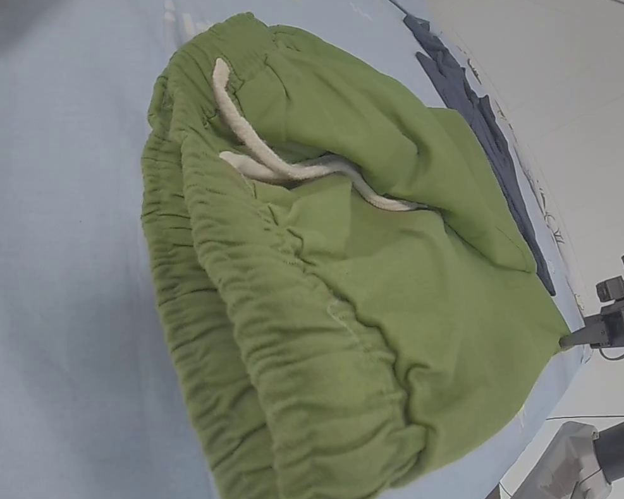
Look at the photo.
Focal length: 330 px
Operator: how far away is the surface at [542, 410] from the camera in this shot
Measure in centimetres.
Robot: Roughly 35.0 cm from the viewpoint.
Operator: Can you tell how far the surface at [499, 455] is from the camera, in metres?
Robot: It's about 0.235 m away.
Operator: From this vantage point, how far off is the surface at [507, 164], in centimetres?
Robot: Around 69.5 cm.
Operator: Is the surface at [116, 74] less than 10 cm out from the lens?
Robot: no
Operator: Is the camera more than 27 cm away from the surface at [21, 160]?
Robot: no
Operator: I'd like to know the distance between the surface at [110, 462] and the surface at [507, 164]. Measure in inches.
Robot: About 33.0 in, straight-line.
